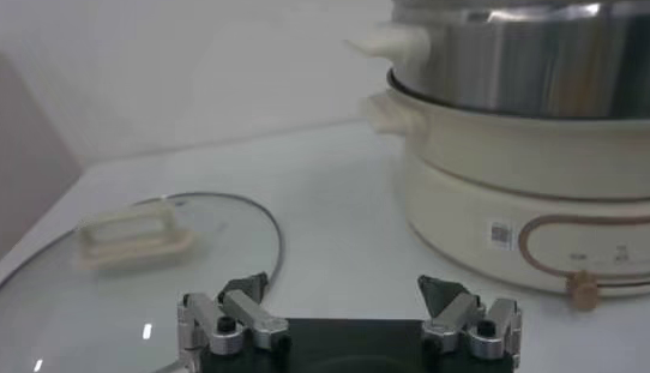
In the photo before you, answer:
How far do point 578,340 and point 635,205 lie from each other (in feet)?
0.33

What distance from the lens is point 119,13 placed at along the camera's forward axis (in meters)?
0.58

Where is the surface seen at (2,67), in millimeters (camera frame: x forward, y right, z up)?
(607, -496, 183)

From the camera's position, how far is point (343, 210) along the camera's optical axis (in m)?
0.46

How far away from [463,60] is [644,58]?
0.315ft

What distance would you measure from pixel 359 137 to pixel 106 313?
1.384ft

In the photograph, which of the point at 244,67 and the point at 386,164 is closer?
the point at 386,164

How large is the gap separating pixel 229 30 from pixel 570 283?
552mm

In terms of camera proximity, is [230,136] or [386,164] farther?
[230,136]

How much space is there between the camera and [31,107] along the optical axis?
0.64m

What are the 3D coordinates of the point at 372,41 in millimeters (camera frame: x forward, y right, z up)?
(290, 35, 107)

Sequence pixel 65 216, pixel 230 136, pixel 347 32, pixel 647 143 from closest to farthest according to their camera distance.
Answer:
pixel 647 143 → pixel 65 216 → pixel 347 32 → pixel 230 136

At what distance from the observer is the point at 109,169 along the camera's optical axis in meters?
0.65

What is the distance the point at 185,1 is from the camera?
1.907 feet

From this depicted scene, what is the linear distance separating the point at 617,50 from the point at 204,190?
47.3 cm

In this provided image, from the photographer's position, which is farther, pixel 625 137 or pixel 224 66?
pixel 224 66

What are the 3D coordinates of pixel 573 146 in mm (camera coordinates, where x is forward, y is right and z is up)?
(244, 156, 25)

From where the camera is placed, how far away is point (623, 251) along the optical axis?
0.27m

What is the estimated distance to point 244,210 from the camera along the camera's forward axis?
48.2 cm

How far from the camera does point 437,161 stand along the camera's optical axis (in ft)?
1.05

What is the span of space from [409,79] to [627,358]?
0.25 metres

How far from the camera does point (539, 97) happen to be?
23.7 cm

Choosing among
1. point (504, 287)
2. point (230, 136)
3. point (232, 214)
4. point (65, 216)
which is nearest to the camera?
point (504, 287)
